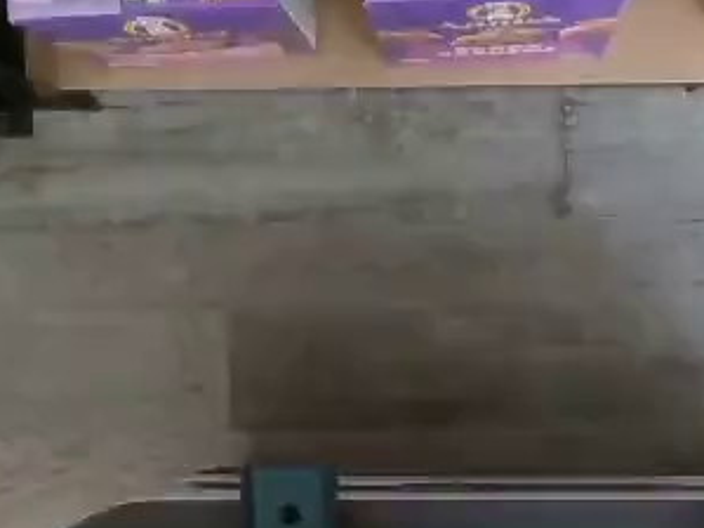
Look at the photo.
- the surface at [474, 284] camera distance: 39 in
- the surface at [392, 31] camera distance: 32 in
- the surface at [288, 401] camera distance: 40 in
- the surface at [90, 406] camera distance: 40 in
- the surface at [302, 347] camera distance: 40 in
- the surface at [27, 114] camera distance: 39 in
